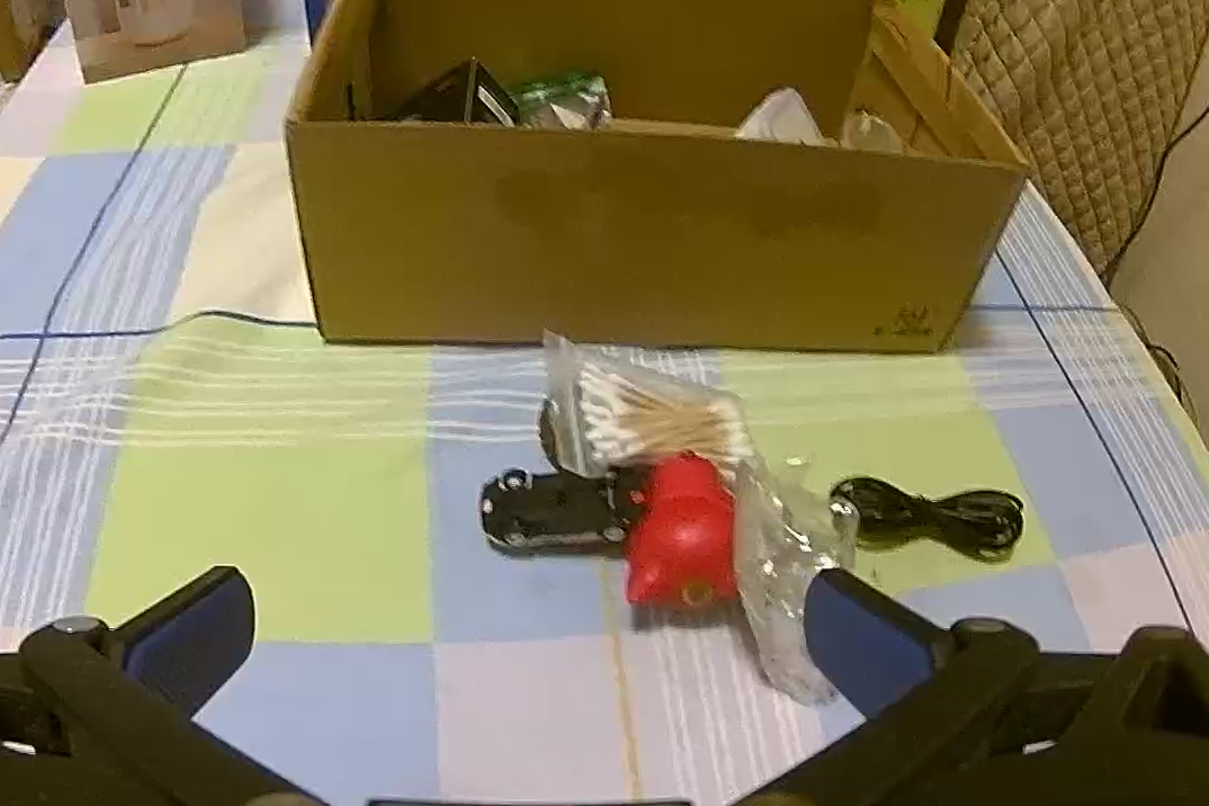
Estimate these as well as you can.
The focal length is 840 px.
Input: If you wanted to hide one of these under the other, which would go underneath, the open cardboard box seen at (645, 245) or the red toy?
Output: The red toy.
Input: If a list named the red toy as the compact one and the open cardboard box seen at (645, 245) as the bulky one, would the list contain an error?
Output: No.
